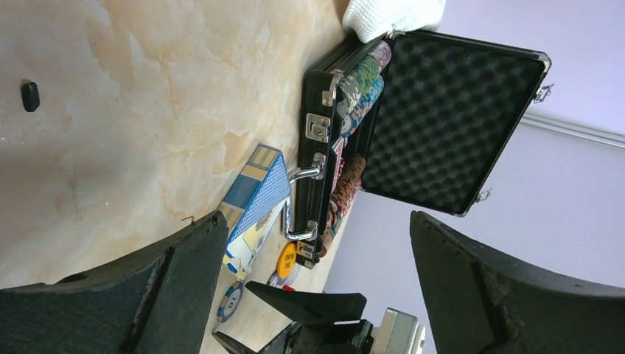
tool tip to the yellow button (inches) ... 12
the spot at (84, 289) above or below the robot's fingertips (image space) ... below
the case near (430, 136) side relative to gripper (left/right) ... right
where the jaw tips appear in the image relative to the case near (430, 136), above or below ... below
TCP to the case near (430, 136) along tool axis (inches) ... 12
